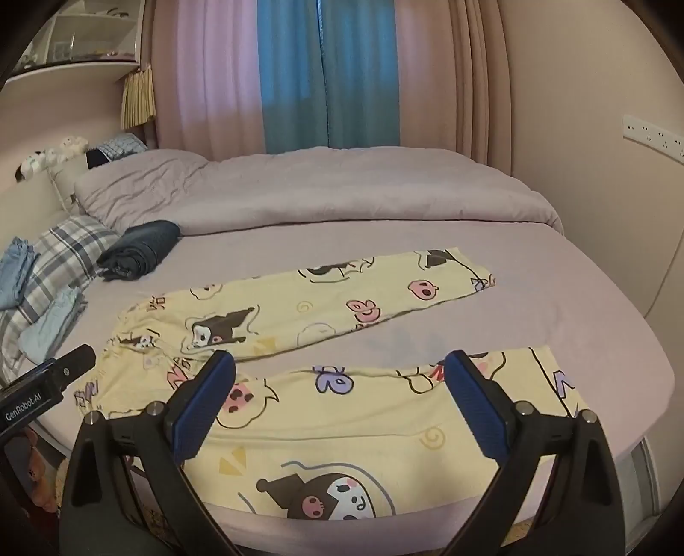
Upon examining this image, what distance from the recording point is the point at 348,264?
0.494 m

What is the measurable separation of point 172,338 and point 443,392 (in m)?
0.397

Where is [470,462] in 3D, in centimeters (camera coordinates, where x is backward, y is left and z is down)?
(-17.8, -12.3, 17.6)

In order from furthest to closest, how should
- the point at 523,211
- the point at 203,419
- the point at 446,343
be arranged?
the point at 523,211 → the point at 446,343 → the point at 203,419

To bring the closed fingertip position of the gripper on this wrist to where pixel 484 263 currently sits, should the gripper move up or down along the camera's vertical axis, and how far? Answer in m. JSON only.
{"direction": "up", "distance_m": 0.064}

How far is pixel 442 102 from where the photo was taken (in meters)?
1.140

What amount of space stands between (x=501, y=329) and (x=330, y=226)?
48.4 cm

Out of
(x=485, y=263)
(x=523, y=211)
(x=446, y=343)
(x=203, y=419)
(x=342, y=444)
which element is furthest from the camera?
(x=523, y=211)

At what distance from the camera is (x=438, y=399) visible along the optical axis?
242 mm

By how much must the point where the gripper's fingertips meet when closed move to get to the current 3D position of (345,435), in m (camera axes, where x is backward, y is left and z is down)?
(-0.089, -0.003, 0.116)

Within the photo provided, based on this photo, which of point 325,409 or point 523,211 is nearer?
point 325,409

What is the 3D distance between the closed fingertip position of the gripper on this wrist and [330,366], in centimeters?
18.7

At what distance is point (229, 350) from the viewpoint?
0.305 m

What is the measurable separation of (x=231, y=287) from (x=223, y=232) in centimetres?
32.3

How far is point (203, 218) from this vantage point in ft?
2.236

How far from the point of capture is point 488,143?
4.097 ft

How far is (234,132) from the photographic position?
50.86 inches

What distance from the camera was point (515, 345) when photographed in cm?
28.8

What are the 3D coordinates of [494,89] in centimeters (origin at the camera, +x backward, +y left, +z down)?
(-103.0, -90.3, -111.2)

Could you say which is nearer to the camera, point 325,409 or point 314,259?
point 325,409

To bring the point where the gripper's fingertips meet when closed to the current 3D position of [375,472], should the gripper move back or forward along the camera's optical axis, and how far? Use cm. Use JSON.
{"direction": "forward", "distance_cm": 5.2}

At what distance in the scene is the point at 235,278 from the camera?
19.31 inches

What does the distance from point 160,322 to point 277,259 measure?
27.6 cm

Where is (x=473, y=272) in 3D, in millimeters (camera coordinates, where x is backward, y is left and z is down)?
(-429, -240, -10)

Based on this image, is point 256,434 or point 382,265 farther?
point 382,265

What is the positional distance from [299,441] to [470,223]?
0.648m

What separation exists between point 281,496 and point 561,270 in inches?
24.55
